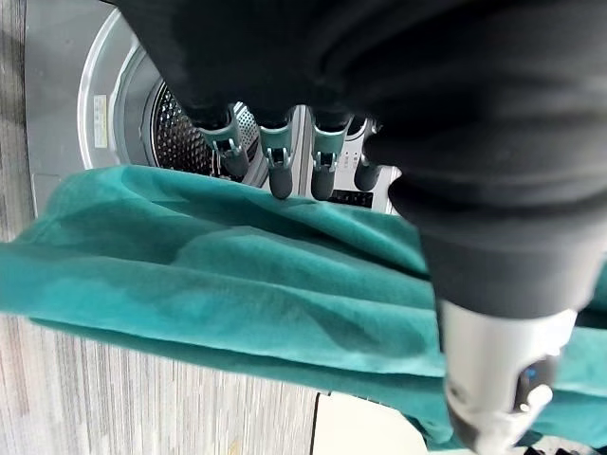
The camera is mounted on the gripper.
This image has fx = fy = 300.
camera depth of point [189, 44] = 8.0 centimeters
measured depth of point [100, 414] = 87.7 centimeters
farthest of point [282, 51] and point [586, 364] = point [586, 364]
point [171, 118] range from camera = 56.6 centimeters
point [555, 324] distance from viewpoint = 7.2 centimeters
